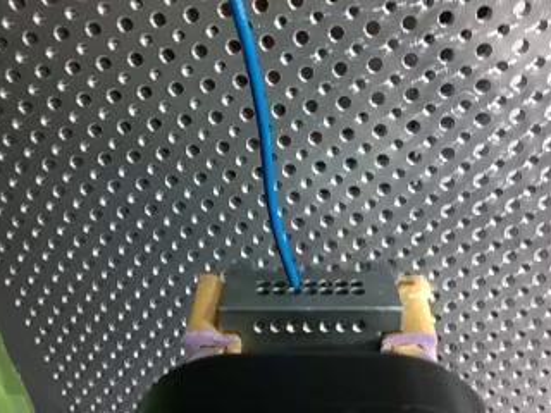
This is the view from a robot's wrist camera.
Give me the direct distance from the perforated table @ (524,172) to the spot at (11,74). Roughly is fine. 32cm
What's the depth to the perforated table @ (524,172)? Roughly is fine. 32cm
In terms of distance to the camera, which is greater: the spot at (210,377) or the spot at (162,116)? the spot at (162,116)
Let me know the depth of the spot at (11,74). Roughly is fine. 33cm
